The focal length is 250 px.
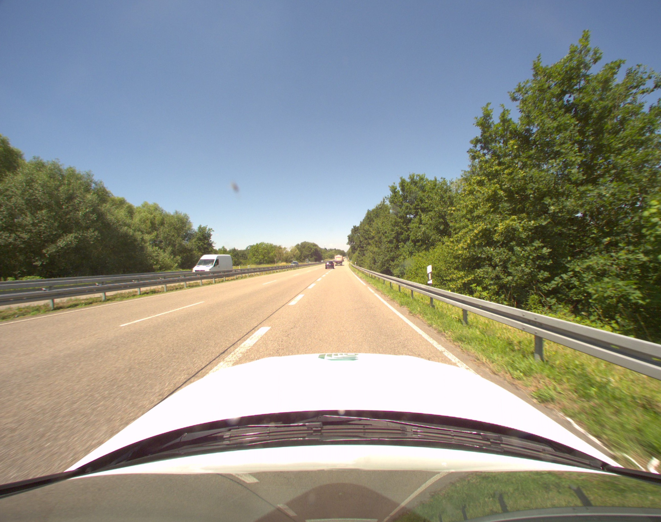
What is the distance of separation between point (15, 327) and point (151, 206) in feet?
177

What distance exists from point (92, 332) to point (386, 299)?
878 centimetres

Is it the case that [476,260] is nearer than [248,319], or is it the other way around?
[248,319]

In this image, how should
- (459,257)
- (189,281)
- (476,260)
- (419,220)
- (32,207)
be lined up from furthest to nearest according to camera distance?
(32,207), (419,220), (189,281), (459,257), (476,260)

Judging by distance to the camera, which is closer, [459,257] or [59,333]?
[59,333]

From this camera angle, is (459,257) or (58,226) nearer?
(459,257)

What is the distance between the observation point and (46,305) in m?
9.56

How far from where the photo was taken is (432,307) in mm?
7538

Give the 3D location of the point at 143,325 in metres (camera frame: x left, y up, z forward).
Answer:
(4.93, -1.67, 6.37)

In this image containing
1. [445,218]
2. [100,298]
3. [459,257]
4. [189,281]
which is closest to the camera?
[459,257]

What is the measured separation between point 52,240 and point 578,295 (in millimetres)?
40503

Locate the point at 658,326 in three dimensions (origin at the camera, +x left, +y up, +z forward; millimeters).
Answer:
(-6766, -1380, 5180)

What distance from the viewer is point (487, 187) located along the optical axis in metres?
8.32

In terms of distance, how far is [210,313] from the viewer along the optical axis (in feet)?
25.2

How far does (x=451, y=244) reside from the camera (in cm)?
933

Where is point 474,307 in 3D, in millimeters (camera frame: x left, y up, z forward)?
(-2807, -951, 4978)

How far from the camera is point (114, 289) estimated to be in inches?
453

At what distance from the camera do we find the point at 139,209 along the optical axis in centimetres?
5044

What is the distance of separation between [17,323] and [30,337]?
2.49 metres

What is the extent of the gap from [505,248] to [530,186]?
2.31 metres

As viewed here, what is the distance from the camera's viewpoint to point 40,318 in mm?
7538

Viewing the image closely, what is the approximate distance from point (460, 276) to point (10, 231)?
1515 inches

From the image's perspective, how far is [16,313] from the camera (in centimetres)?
847
